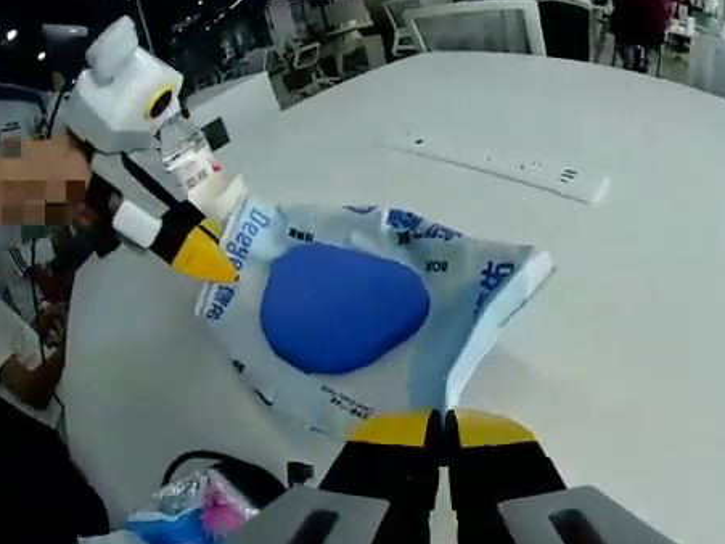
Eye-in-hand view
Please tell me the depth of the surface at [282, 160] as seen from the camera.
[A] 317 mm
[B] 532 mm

[B]

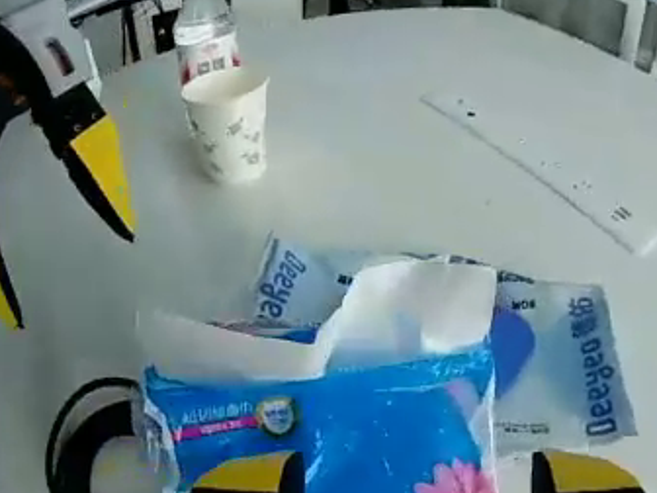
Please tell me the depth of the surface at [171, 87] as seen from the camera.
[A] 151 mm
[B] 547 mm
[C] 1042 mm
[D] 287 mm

[B]

